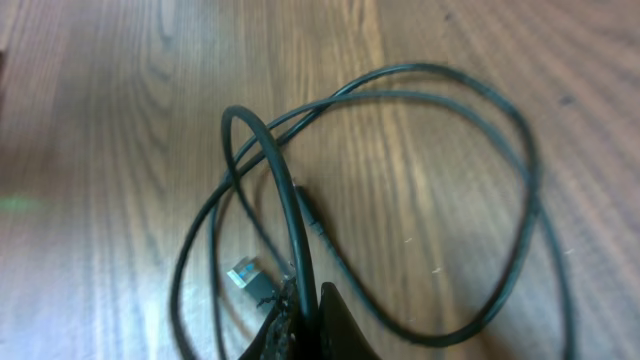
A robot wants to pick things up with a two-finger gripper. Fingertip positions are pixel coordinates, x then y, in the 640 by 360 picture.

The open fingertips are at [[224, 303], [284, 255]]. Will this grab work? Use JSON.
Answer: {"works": true}

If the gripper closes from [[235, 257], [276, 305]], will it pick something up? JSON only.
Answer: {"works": false, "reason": "slips"}

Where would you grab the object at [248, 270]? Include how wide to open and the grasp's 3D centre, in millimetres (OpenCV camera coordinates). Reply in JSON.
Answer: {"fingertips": [[230, 301], [280, 258]], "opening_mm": 37, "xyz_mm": [-34, 56, 179]}

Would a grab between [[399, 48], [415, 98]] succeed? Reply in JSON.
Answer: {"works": true}

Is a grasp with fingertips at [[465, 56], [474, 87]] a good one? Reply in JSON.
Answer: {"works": false, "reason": "slips"}

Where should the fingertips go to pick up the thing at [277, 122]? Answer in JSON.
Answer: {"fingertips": [[390, 59], [396, 89]]}

